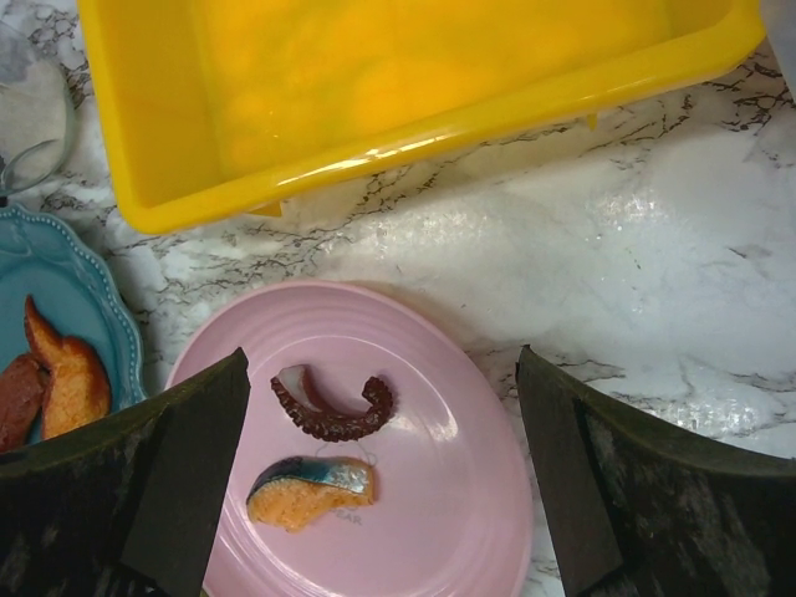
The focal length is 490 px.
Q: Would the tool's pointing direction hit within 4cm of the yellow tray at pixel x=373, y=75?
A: Yes.
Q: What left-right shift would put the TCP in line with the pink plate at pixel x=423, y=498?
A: Right by 1.7cm.
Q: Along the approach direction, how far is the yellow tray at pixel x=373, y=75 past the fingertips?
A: 15.1cm.
